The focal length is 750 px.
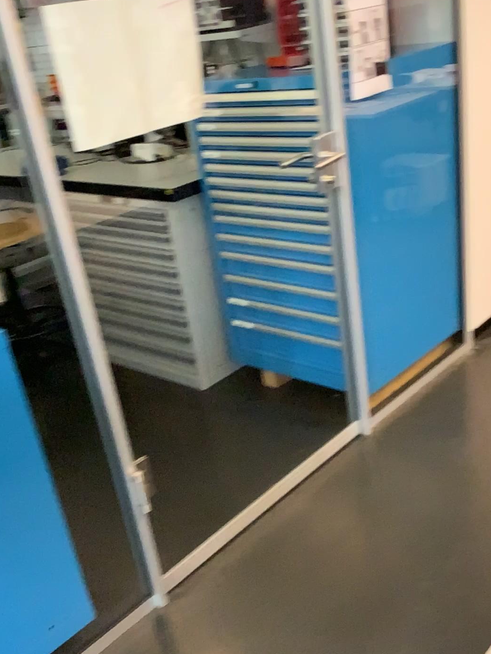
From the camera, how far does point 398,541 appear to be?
2206 millimetres

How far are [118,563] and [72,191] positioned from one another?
5.83 ft

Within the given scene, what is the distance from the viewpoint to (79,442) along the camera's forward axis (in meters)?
3.08

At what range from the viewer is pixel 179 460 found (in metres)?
2.82

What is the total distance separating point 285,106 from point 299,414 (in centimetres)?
118

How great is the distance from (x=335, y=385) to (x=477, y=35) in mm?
1451

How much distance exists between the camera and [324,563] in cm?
217

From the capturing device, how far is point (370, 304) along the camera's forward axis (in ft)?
8.93

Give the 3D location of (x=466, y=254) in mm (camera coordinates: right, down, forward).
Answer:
(913, -299, 3095)

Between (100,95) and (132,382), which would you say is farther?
(132,382)

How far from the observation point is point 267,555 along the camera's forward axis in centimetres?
224

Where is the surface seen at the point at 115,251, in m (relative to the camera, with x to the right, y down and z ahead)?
(-0.59, -0.34, 3.44)

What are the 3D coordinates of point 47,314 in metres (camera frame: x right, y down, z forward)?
(-1.03, -0.06, 3.97)

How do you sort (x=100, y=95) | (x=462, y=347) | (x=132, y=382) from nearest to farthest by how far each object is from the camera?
(x=100, y=95), (x=462, y=347), (x=132, y=382)

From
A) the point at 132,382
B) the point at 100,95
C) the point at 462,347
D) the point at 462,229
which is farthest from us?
the point at 132,382

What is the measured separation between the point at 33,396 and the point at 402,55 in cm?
214

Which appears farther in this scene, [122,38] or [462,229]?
[462,229]

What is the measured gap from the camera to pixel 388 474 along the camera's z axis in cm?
254

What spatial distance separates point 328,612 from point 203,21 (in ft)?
7.75

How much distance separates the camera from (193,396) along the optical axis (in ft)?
10.7

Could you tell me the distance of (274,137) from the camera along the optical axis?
271 cm

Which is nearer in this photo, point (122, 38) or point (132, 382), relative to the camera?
point (122, 38)

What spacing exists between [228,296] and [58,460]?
0.97m
